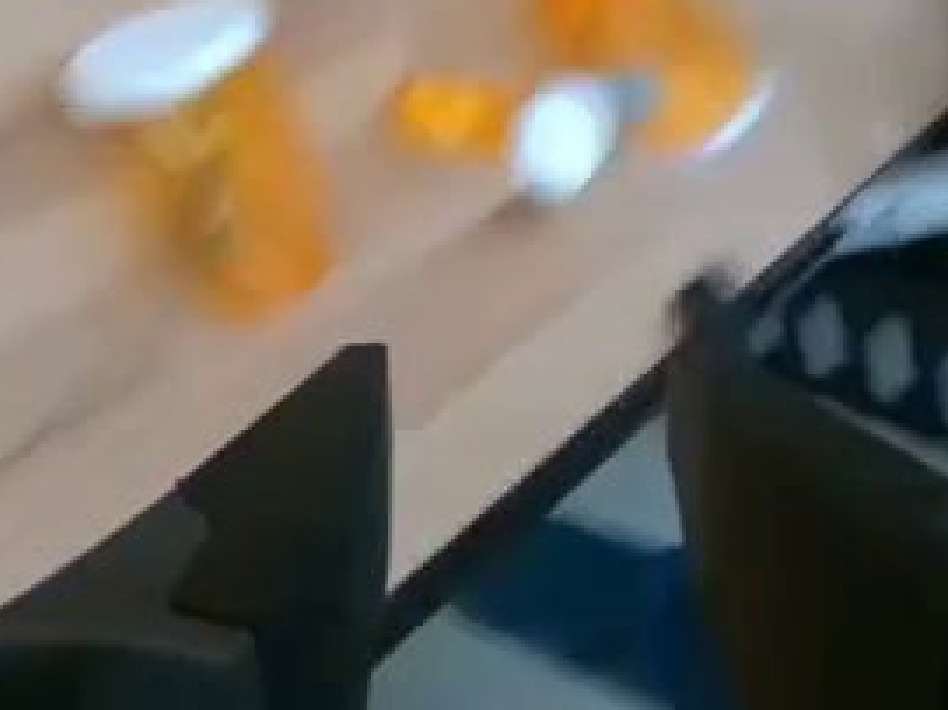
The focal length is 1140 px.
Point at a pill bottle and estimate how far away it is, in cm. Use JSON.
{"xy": [169, 82], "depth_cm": 23.7}
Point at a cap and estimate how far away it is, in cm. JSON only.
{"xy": [568, 120], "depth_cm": 27.3}
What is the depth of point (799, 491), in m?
0.076
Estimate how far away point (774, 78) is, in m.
0.418
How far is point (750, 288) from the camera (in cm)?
43.2
